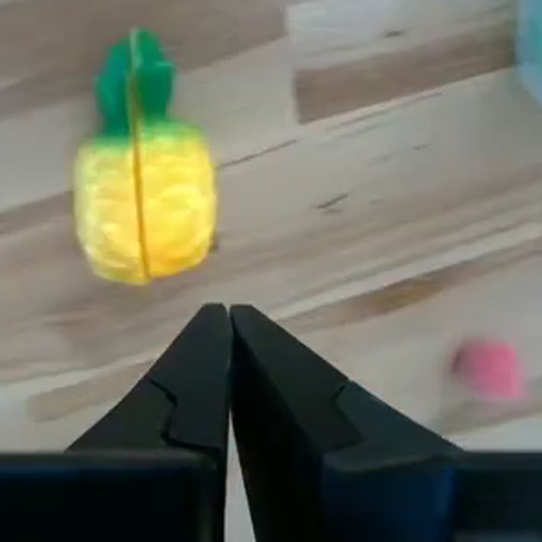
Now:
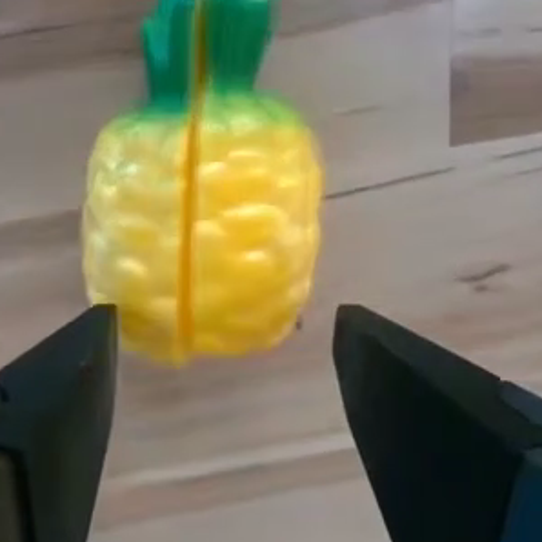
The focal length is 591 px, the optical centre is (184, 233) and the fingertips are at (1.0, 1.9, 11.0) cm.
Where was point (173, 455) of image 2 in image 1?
[148, 343]
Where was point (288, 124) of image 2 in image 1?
[190, 137]
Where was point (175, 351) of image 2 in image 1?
[140, 275]
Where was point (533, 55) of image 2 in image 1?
[343, 64]
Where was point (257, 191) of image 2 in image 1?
[177, 178]
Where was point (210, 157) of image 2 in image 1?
[147, 163]
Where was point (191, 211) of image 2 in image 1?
[141, 194]
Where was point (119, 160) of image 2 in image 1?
[94, 170]
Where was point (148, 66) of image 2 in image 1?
[100, 104]
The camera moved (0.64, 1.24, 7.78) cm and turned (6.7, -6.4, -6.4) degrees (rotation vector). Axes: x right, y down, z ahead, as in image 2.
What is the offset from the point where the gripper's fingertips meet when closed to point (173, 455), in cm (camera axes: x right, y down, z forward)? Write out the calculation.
Match in image 1: (148, 343)
Lens distortion: small
With the camera's turn undone = (148, 343) rotated by (-6.7, 6.4, 6.4) degrees = (198, 415)
Shift in y = 415 - 455 = -40 px
Pixels from centre = 415 - 233 = 182 px
Depth = (focal length * move down - pixels from centre * move ahead) / shift = (591 * 1.24 - 182 * 7.78) / (-40) = (732.84 - 1415.96) / (-40) = -683.12 / (-40) = 17.1 cm
Right of the camera = (x - centre x) * depth / focal length = (173 - 184) * 17.1 / 591 = -0.3 cm
Down from the camera = (y - centre y) * depth / focal length = (455 - 233) * 17.1 / 591 = 6.4 cm
Offset = (right, down, depth) - fingertips = (-0.3, 6.4, 17.1) - (1.0, 1.9, 11.0) = (-1.3, 4.5, 6.1) cm
Between the fingers? no
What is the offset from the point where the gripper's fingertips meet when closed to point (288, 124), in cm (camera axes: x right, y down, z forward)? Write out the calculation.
Match in image 1: (190, 137)
Lens distortion: small
With the camera's turn undone = (190, 137) rotated by (-6.7, 6.4, 6.4) degrees = (263, 211)
Shift in y = 211 - 124 = 87 px
Pixels from centre = 211 - 233 = -22 px
Depth = (focal length * move down - pixels from centre * move ahead) / shift = (591 * 1.24 - (-22) * 7.78) / 87 = (732.84 - (-171.16)) / 87 = 904 / 87 = 10.4 cm
Right of the camera = (x - centre x) * depth / focal length = (288 - 184) * 10.4 / 591 = 1.8 cm
Down from the camera = (y - centre y) * depth / focal length = (124 - 233) * 10.4 / 591 = -1.9 cm
Offset = (right, down, depth) - fingertips = (1.8, -1.9, 10.4) - (1.0, 1.9, 11.0) = (0.8, -3.8, -0.6) cm
Between the fingers? no
